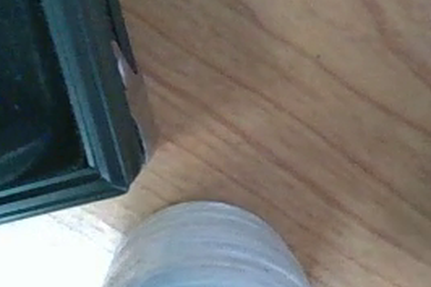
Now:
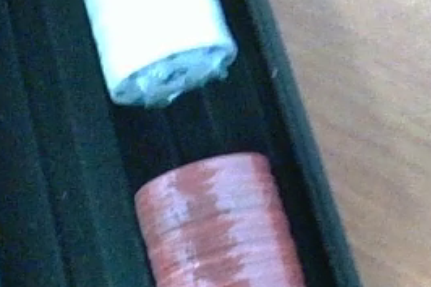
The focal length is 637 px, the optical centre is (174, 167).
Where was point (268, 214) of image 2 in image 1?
out of view
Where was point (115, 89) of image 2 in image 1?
out of view
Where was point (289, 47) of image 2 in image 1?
out of view
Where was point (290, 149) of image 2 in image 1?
out of view
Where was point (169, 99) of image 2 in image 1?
out of view
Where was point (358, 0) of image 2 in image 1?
out of view
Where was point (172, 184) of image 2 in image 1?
out of view
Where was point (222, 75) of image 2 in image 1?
out of view
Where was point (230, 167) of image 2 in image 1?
out of view
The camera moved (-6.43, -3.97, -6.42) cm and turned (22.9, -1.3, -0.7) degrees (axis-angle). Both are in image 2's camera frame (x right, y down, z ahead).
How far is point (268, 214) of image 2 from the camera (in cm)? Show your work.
Same point in image 1: out of view, so can't triangulate
Depth by eye ≈ 16.1 cm
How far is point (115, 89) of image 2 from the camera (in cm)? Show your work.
Same point in image 1: out of view, so can't triangulate
Depth by eye ≈ 18.0 cm
